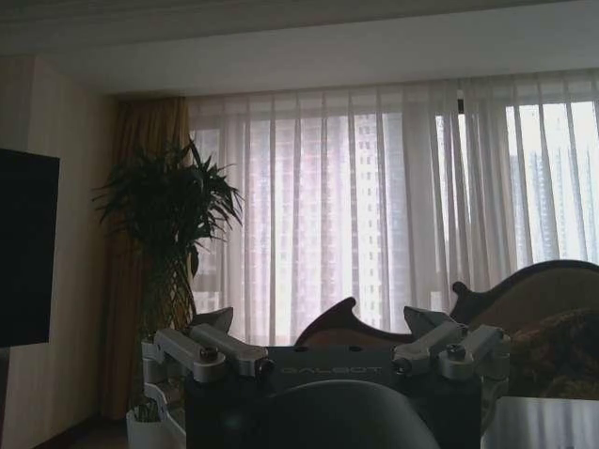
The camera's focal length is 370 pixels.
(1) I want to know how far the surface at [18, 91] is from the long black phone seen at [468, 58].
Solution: Can't see any long black phone
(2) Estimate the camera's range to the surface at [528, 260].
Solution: 234 cm
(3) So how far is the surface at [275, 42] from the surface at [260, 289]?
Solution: 152 cm
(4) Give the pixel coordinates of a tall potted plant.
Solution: [168, 243]
